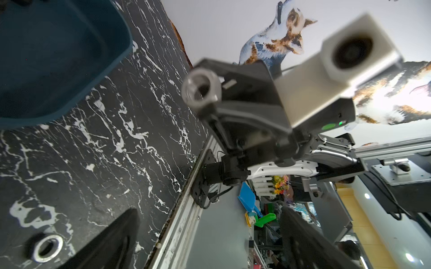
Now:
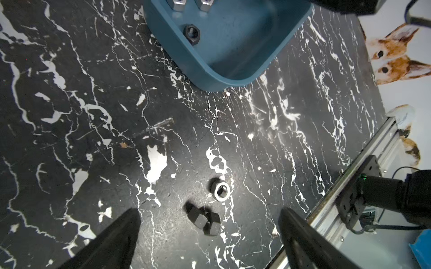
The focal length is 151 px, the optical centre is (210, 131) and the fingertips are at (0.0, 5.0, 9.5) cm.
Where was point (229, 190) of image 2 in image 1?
[62, 241]
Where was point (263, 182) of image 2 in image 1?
[115, 208]
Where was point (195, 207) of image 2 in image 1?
out of view
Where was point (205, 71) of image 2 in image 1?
out of view
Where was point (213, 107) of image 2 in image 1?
[16, 147]
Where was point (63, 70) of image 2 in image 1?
out of view
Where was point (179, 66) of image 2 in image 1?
out of view
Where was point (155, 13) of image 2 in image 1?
out of view
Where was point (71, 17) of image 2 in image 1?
out of view
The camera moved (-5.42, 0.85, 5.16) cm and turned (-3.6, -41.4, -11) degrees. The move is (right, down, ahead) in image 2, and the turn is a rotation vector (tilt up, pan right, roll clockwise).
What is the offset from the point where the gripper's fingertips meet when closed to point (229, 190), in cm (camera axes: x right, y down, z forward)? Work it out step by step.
Match in image 1: (62, 241)
Lens distortion: small
Corrected for the turn = (62, 241) rotated by (3.6, 41.4, 11) degrees = (193, 185)
Disparity in x = 193 - 229 = -36 px
Pixels from centre = 193 - 210 = -17 px
Depth = (focal length × move right - pixels from centre × move ahead) / disparity = (151 × (-5.42) - (-17) × 5.16) / (-36) = (-818.42 - (-87.72)) / (-36) = -730.7 / (-36) = 20.3 cm
Right of the camera ≈ 2.5 cm
Down from the camera ≈ 7.5 cm
From the fingertips = (right, down, depth) - fingertips = (2.5, 7.5, 20.3) - (0.0, 5.0, 9.5) = (2.5, 2.5, 10.8) cm
Would the fingertips close on that exact spot? no
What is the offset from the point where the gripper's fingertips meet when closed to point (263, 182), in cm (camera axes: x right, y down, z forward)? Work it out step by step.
Match in image 1: (115, 208)
Lens distortion: small
Corrected for the turn = (115, 208) rotated by (3.6, 41.4, 11) degrees = (225, 179)
Disparity in x = 225 - 263 = -38 px
Pixels from centre = 225 - 210 = 15 px
Depth = (focal length × move right - pixels from centre × move ahead) / disparity = (151 × (-5.42) - 15 × 5.16) / (-38) = (-818.42 - 77.4) / (-38) = -895.82 / (-38) = 23.6 cm
Right of the camera ≈ 8.2 cm
Down from the camera ≈ 7.5 cm
From the fingertips = (right, down, depth) - fingertips = (8.2, 7.5, 23.6) - (0.0, 5.0, 9.5) = (8.2, 2.5, 14.1) cm
Would the fingertips close on that exact spot? no
